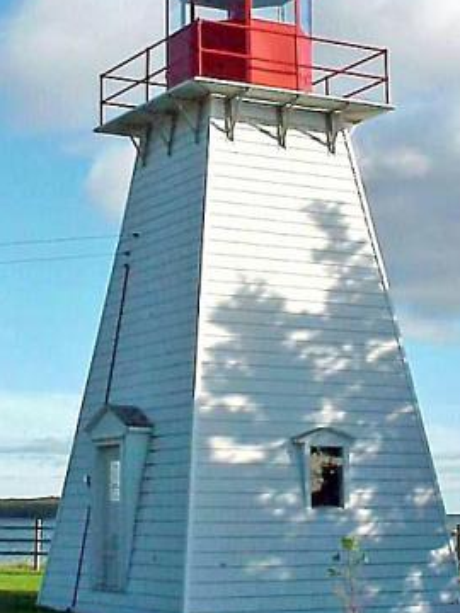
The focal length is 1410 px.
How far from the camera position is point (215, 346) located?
1758cm

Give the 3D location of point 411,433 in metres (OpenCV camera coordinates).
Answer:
(2.41, 1.69, 18.78)

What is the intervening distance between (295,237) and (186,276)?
1.59 metres

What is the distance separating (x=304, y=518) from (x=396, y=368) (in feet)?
8.41

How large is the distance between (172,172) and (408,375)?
4202 millimetres

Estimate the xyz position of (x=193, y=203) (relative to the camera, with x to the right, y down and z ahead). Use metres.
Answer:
(-0.48, -1.34, 18.34)

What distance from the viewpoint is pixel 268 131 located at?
61.7 feet

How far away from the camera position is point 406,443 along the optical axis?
737 inches

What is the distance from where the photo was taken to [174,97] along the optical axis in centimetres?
1862

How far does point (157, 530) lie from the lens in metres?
17.4

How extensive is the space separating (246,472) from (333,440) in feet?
4.33

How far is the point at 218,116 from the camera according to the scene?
18.5 m

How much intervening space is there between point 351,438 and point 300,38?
5.42 meters

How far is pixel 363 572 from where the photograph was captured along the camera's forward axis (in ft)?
58.4

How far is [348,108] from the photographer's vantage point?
62.9 ft

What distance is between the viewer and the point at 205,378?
17.4m

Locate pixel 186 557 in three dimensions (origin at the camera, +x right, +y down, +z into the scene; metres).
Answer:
(-0.52, 3.00, 16.72)

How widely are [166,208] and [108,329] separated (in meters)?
2.11
